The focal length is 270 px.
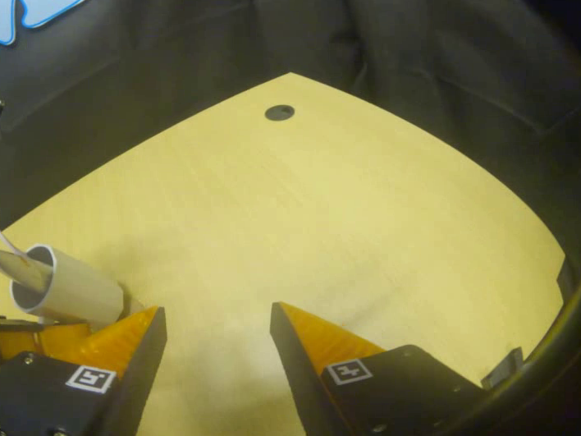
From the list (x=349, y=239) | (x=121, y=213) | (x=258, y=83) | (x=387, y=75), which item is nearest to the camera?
(x=349, y=239)

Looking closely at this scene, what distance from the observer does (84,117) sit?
1.238ft

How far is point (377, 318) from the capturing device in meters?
0.230

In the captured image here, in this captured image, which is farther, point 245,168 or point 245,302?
point 245,168

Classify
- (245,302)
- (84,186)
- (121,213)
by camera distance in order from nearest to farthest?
1. (245,302)
2. (121,213)
3. (84,186)

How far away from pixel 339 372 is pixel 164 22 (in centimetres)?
61.1

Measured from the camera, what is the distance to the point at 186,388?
0.624 ft

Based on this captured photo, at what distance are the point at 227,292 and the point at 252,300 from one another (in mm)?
28

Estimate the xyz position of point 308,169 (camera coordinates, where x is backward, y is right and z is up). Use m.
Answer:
(-0.351, 0.027, 0.073)

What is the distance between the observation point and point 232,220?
0.310 m

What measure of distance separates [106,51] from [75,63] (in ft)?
0.229

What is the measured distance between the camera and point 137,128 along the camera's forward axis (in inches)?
18.63

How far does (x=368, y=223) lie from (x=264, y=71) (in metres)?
0.505

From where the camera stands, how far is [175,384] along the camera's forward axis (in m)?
0.192

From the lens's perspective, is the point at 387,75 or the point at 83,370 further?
the point at 387,75

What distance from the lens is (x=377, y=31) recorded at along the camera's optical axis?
0.416 meters

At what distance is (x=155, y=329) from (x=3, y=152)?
1.959 feet

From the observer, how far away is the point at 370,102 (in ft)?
2.039

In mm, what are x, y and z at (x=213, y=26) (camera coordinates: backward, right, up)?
(-402, -126, 459)

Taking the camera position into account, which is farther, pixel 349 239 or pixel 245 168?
pixel 245 168

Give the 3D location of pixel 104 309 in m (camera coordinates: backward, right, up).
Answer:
(-0.198, -0.173, -0.110)

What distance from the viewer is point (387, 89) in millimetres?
532

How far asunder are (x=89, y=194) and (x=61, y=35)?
1.234 ft
